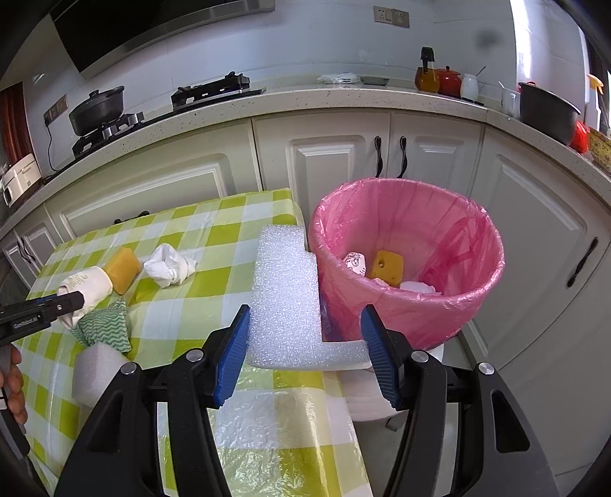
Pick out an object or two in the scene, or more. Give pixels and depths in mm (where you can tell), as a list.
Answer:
- pink-lined trash bin (473, 245): 271 mm
- black pot (99, 109)
- yellow sponge (387, 268): 392 mm

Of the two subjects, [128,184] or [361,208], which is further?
[128,184]

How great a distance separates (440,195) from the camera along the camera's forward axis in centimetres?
31.2

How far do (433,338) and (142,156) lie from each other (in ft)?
2.012

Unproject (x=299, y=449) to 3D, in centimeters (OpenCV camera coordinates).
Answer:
(-0.6, 16.2, 14.5)

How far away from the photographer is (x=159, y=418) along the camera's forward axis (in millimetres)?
156

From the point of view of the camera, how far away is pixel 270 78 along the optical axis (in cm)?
77.0

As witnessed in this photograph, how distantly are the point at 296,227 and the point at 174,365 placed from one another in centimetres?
10.3

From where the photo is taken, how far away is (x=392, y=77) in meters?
0.794

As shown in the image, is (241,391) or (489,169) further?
(489,169)

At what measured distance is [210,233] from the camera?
0.384m

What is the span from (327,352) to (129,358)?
0.834 feet

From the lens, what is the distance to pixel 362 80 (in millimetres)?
744

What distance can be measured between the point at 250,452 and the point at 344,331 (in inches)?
6.21

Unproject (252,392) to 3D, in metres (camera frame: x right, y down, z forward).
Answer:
(-0.050, 0.127, 0.186)

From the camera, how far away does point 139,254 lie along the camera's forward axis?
1.184 feet

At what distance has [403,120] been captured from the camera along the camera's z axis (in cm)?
43.5

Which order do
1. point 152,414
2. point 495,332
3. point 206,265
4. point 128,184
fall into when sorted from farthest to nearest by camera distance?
point 495,332, point 128,184, point 206,265, point 152,414
